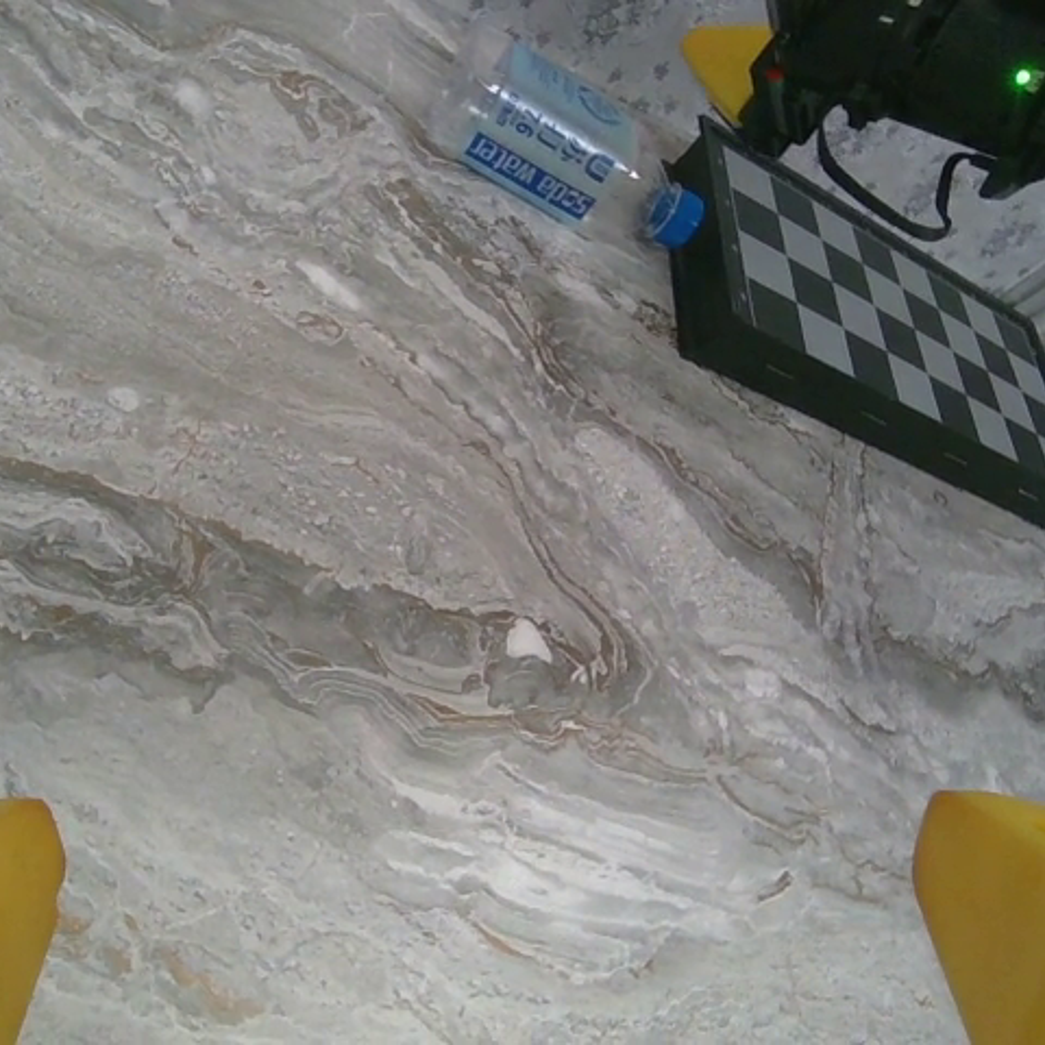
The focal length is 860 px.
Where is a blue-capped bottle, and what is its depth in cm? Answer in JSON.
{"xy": [517, 118], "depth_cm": 43.3}
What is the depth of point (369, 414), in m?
0.36
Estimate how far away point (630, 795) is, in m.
0.34
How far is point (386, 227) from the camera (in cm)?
41.7
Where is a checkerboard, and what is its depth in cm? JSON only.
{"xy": [932, 371], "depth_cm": 55.8}
